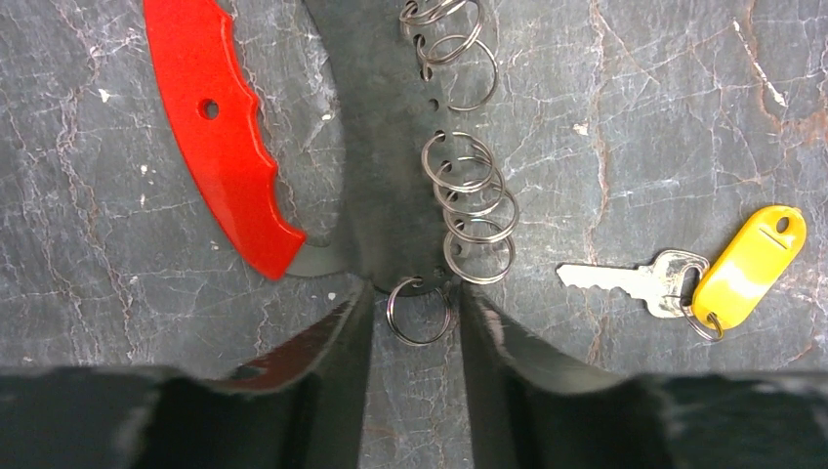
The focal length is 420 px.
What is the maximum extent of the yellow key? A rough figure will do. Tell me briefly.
The actual length of the yellow key is close to 49 mm.

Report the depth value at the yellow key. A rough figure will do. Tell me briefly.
In camera coordinates, the yellow key has a depth of 144 mm.

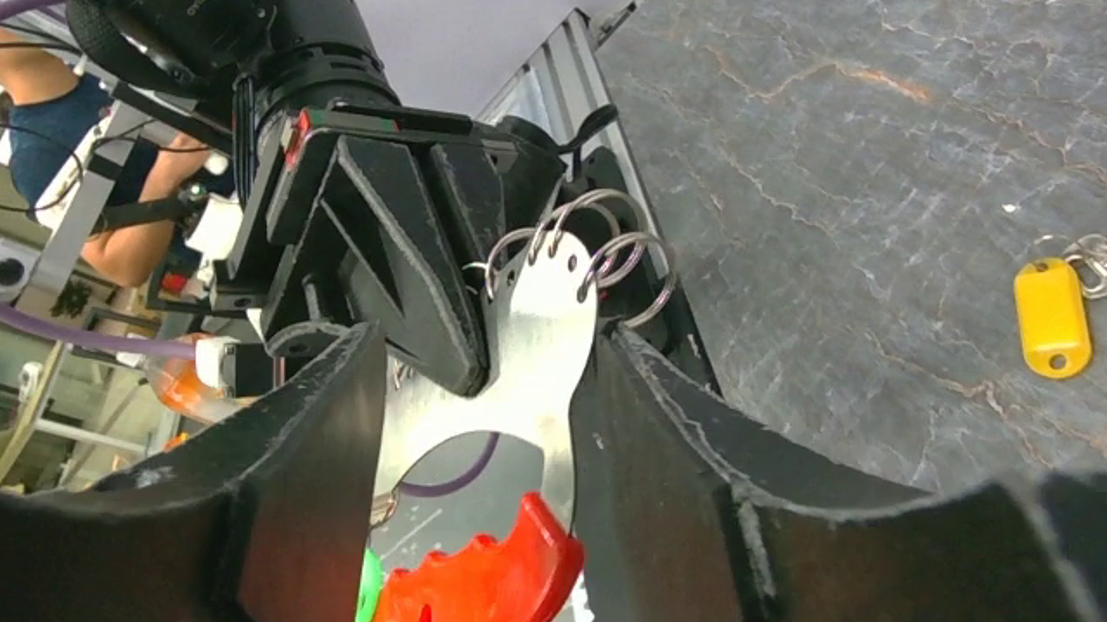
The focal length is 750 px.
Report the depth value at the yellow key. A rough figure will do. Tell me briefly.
In camera coordinates, the yellow key has a depth of 290 mm.

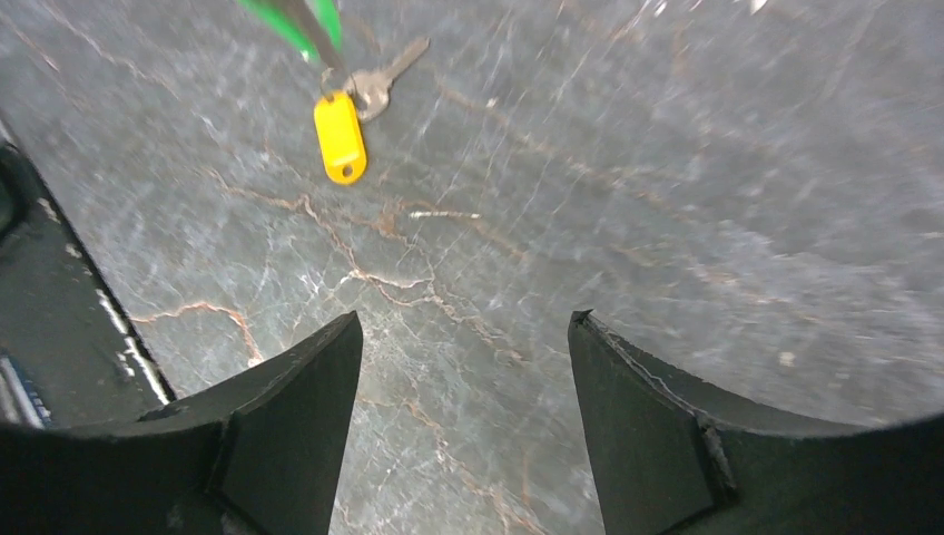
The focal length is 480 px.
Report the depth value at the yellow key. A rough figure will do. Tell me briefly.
In camera coordinates, the yellow key has a depth of 241 mm.

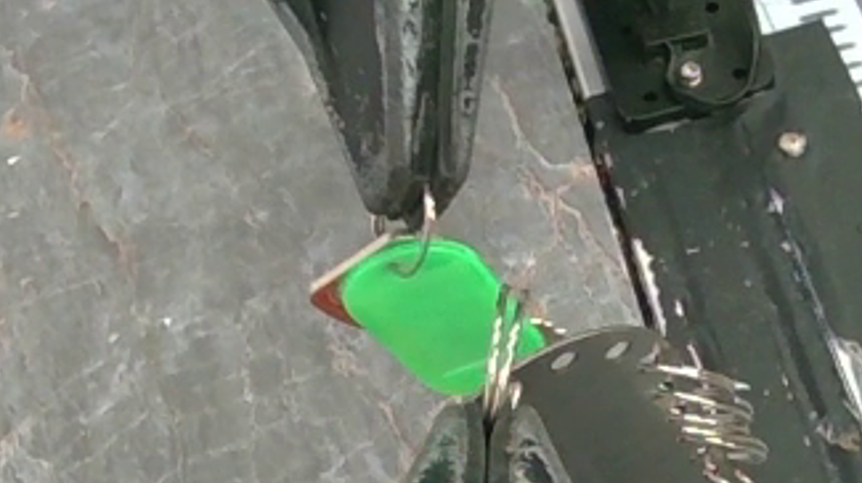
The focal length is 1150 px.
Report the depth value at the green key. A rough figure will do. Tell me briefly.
In camera coordinates, the green key has a depth of 167 mm.

